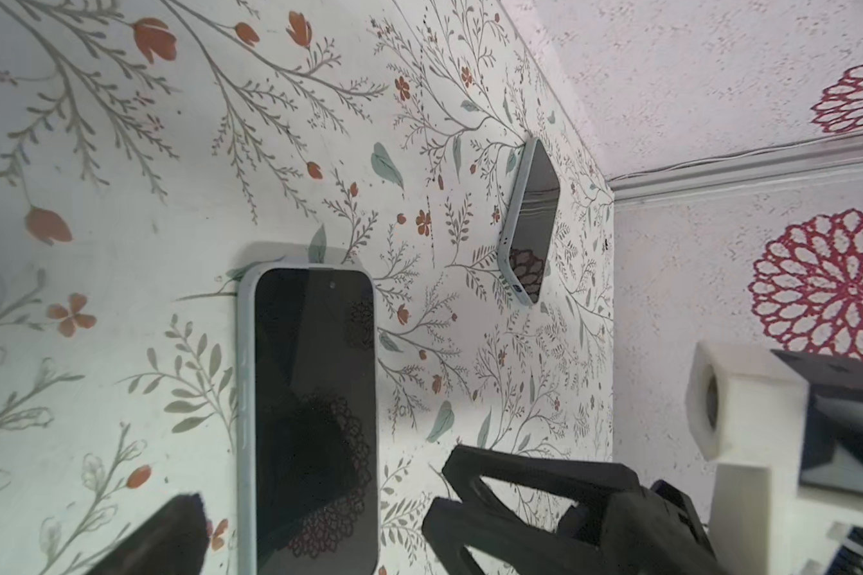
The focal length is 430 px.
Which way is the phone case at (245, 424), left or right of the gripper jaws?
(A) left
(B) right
(A) left
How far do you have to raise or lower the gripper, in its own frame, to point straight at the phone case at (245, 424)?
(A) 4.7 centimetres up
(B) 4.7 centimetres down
(B) 4.7 centimetres down
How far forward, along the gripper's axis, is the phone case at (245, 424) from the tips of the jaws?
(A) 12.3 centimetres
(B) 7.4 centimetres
(B) 7.4 centimetres
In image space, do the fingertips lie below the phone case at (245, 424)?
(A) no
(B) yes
(B) yes
